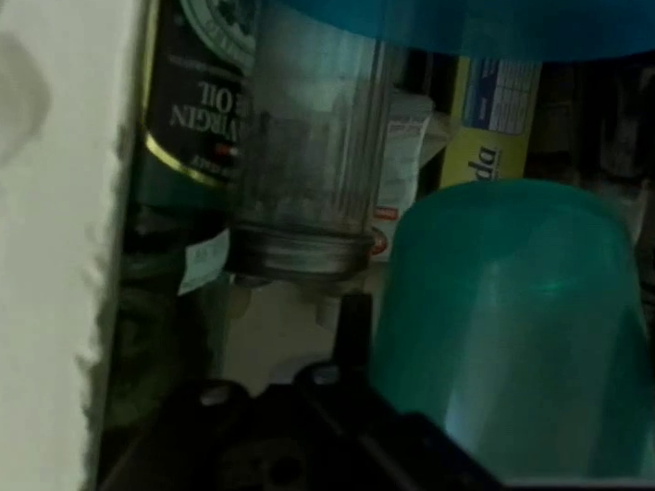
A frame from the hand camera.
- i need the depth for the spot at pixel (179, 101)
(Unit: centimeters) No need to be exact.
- approximately 18 cm
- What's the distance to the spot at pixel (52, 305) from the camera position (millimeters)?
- approximately 116 mm
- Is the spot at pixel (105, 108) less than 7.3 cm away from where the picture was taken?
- no
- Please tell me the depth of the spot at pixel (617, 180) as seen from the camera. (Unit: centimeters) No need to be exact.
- approximately 34 cm
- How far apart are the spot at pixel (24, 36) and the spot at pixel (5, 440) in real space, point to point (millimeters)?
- approximately 66 mm
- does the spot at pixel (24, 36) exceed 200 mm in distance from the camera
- no
